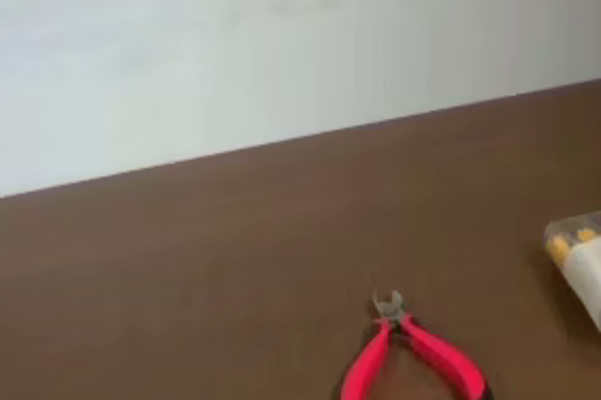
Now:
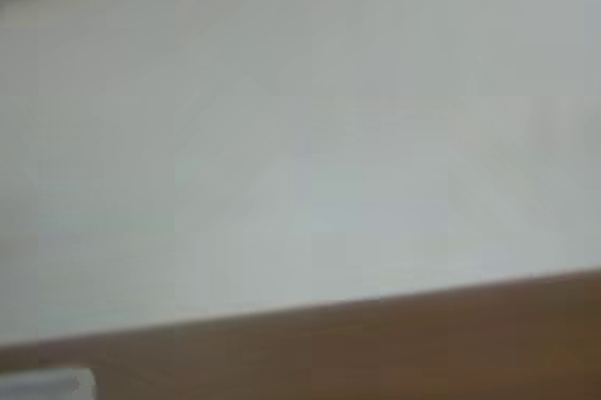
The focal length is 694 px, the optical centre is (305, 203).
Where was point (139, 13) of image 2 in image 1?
out of view
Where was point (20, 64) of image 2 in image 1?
out of view
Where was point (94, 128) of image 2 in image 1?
out of view
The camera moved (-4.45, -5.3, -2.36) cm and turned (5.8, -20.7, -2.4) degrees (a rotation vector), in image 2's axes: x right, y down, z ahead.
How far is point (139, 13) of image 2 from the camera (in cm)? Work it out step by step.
In image 1: out of view, so can't triangulate
Depth ≈ 63.6 cm
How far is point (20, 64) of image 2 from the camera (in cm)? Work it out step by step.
In image 1: out of view, so can't triangulate
Depth ≈ 68.6 cm
